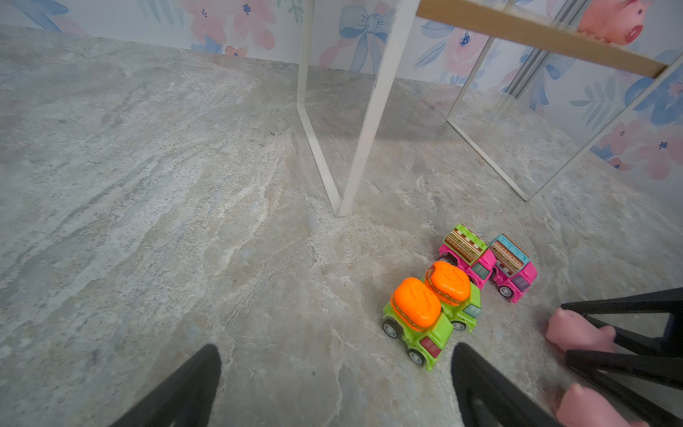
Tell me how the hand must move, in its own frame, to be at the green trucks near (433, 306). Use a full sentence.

Move 2.5 inches to the right, 1.2 inches down and 2.1 inches forward.

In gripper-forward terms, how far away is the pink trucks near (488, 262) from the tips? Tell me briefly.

About 4.0 inches, forward only.

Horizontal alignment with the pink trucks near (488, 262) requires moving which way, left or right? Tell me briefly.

From what I can see, right.

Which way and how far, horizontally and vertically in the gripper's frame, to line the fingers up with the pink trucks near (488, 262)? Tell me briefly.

Shift 5.1 inches to the right and 1.3 inches down.

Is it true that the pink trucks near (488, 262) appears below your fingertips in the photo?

No.

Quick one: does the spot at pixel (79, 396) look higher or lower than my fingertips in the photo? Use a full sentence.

In the photo, the spot at pixel (79, 396) appears lower than the fingertips.

